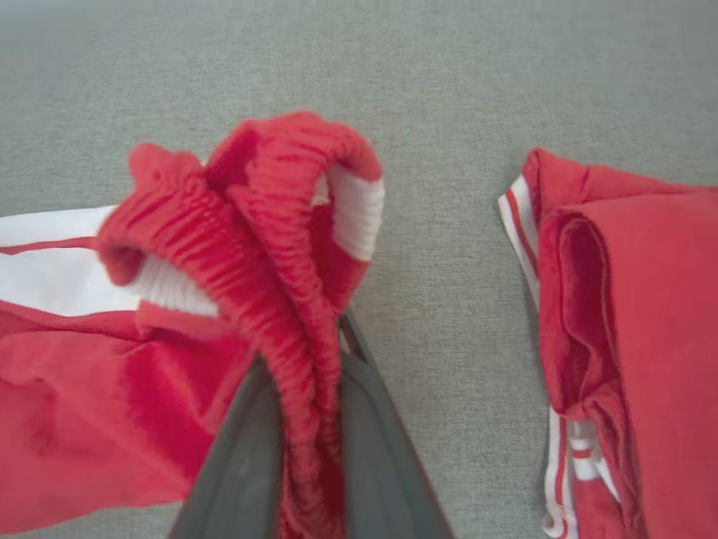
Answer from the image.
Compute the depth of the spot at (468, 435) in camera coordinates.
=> Approximately 0.169 m.
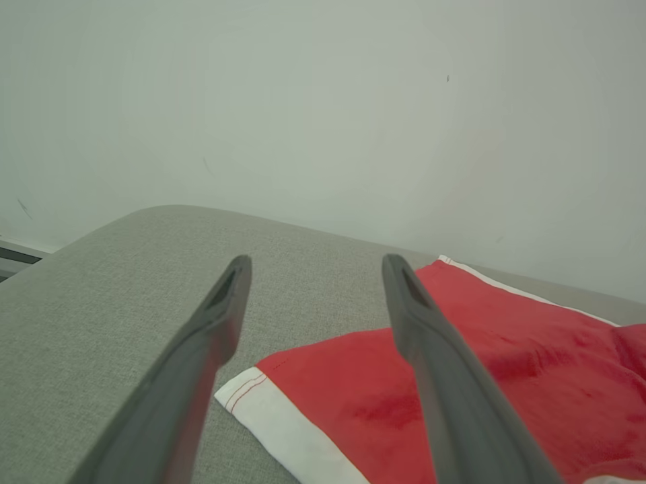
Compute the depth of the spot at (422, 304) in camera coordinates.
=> Approximately 0.085 m.
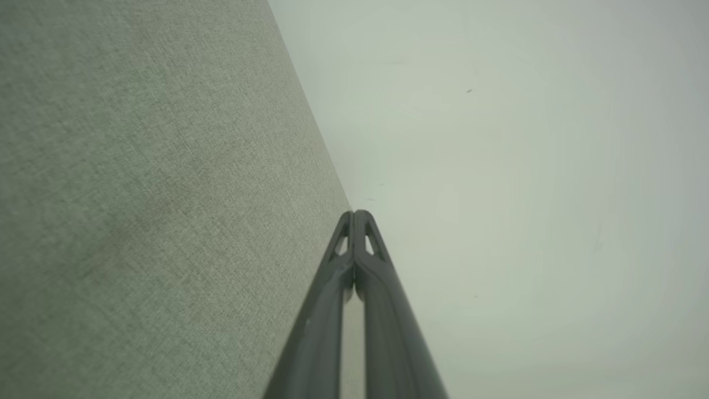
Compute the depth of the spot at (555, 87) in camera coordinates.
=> Approximately 0.465 m.
